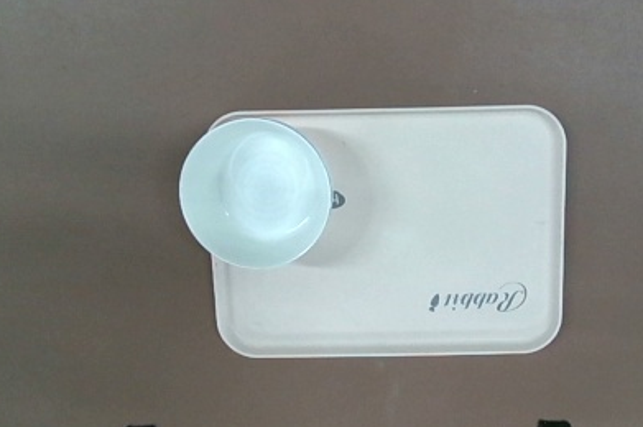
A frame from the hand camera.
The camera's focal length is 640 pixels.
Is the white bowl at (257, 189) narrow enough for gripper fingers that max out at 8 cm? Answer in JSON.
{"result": false}
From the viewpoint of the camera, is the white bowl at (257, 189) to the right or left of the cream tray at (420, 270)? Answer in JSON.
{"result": "left"}
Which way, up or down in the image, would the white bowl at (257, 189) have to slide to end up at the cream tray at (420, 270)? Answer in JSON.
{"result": "down"}
